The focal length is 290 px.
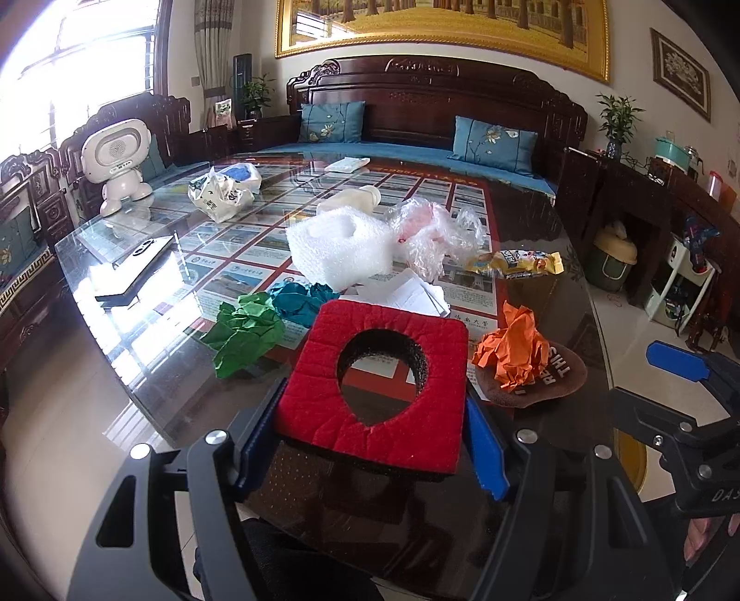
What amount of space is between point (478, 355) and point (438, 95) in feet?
6.10

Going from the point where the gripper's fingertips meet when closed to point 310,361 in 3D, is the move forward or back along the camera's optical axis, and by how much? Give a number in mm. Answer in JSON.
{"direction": "back", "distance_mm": 22}

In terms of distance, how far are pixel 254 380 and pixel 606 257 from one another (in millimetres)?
1674

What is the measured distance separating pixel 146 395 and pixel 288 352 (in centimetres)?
13.6

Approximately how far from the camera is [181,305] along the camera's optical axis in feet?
0.87

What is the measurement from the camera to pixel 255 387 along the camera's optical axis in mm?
197

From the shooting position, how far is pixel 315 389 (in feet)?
0.33

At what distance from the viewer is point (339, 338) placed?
115 mm

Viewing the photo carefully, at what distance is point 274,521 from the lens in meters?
0.12

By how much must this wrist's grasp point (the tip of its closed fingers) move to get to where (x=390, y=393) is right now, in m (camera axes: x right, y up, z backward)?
(0.014, -0.026, -0.069)

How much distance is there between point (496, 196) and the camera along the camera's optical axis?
0.61 metres

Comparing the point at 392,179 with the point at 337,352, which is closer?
the point at 337,352

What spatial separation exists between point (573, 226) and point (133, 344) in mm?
1513

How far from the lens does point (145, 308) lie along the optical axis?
259mm

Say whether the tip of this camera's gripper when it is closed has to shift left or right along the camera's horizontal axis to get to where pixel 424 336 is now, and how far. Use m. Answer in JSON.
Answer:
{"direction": "right", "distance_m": 0.022}

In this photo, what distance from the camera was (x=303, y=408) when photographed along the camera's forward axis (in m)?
0.10

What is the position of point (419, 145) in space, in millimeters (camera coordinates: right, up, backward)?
(318, 1079, -1640)

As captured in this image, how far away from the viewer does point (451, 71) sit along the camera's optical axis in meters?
1.26

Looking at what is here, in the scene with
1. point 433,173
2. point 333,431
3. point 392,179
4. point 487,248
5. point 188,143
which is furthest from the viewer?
point 188,143

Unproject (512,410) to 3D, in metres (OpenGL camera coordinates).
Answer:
(0.105, -0.076, -0.185)

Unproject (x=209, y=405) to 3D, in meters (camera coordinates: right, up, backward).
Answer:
(-0.122, -0.072, -0.180)

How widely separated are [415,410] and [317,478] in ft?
0.33

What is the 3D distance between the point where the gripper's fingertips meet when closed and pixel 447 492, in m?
0.09

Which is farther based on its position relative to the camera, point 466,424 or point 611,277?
point 611,277

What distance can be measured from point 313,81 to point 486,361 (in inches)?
92.11

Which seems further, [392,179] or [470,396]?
[392,179]

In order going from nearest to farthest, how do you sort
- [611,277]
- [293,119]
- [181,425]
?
[181,425] → [611,277] → [293,119]
